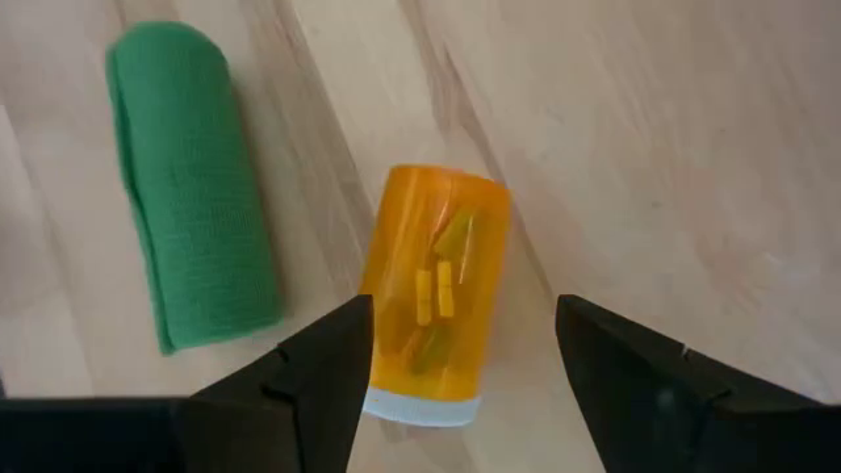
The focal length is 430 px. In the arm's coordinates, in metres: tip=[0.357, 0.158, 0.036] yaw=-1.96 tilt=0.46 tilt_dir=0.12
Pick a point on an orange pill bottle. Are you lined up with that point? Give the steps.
Orange pill bottle: at (440, 296)
Where the gripper would land: (464, 310)
Offset right in the image ≈ -0.006 m
Offset up in the image ≈ 0.004 m
Image right, in the arm's axes = (cos(yaw), sin(yaw)) = (cos(-1.96), sin(-1.96)) = (-0.379, -0.925)
Image up, in the arm's axes = (-sin(yaw), cos(yaw)) = (0.925, -0.379)
Move = offset right · image right + offset up · image up = -0.006 · (-0.379, -0.925) + 0.004 · (0.925, -0.379) = (0.006, 0.004) m
New position = tip + move = (0.357, 0.158) + (0.006, 0.004) = (0.363, 0.162) m
Distance to move = √(0.006² + 0.004²) = 0.007 m
Lined up (within 0.02 m)? 0.007 < 0.02, so yes
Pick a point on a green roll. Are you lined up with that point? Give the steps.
Green roll: at (191, 184)
Where the gripper would land: (464, 310)
Offset right in the image ≈ -0.087 m
Offset up in the image ≈ 0.037 m
Image right, in the arm's axes = (cos(yaw), sin(yaw)) = (cos(-1.96), sin(-1.96)) = (-0.379, -0.925)
Image up, in the arm's axes = (-sin(yaw), cos(yaw)) = (0.925, -0.379)
Move = offset right · image right + offset up · image up = -0.087 · (-0.379, -0.925) + 0.037 · (0.925, -0.379) = (0.067, 0.066) m
New position = tip + move = (0.357, 0.158) + (0.067, 0.066) = (0.424, 0.224) m
Distance to move = √(0.067² + 0.066²) = 0.094 m
Lined up (within 0.02 m)? 0.094 ≥ 0.02, so no
